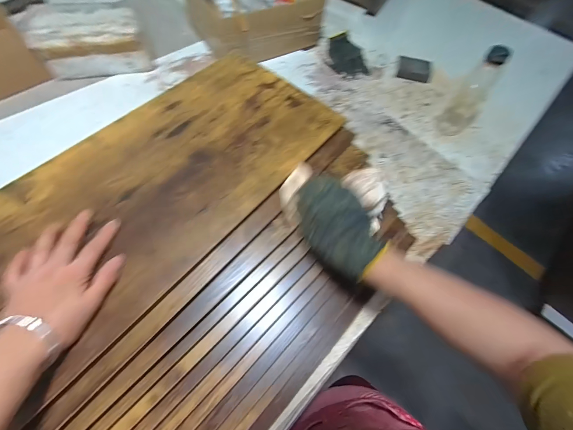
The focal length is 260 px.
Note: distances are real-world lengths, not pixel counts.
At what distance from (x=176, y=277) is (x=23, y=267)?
16.1 centimetres

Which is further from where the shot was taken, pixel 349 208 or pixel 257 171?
pixel 257 171

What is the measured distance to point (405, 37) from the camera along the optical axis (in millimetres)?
872

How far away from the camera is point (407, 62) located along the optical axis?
0.761m

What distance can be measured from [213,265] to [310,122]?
0.283 metres

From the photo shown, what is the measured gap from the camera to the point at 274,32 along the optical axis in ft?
2.414

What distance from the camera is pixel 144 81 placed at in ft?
2.201

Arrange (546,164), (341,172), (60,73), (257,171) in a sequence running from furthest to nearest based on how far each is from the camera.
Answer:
(546,164)
(60,73)
(341,172)
(257,171)

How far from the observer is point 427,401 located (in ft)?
3.838

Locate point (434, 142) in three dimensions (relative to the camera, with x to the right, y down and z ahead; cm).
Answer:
(37.7, -18.4, 65.5)

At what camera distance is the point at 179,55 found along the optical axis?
0.705 meters

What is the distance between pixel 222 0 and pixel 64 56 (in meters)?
0.386

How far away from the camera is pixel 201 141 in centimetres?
40.6

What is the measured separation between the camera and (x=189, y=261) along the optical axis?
1.062ft

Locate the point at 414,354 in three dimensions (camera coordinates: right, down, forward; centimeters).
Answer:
(58.6, 63.8, 117.5)

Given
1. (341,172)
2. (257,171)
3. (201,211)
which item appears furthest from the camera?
(341,172)

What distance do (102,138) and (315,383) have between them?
503mm

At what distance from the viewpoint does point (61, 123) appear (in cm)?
59.3

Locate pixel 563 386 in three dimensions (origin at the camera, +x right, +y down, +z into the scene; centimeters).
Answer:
(23.2, 14.3, 21.5)

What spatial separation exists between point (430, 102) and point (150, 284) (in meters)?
0.793

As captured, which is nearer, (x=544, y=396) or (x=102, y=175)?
(x=544, y=396)

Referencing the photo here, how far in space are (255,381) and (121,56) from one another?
2.473 ft

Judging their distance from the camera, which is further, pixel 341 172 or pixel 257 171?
pixel 341 172
